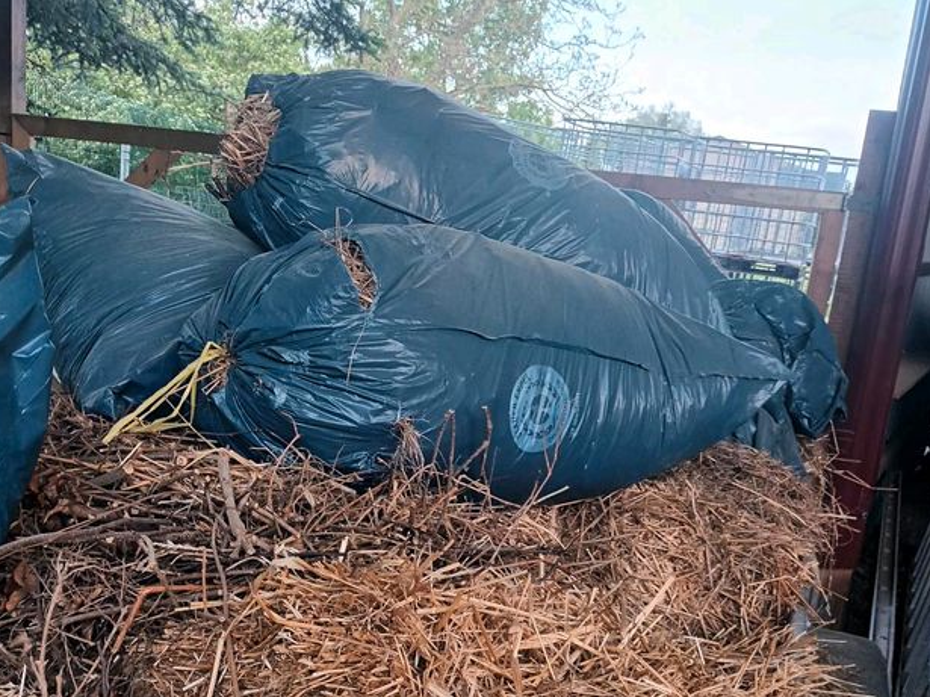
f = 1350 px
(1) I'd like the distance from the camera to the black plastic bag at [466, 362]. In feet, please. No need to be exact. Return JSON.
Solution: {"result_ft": 7}
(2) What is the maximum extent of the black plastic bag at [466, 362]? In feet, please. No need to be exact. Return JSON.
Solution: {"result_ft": 3}
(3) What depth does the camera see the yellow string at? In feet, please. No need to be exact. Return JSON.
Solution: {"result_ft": 7}
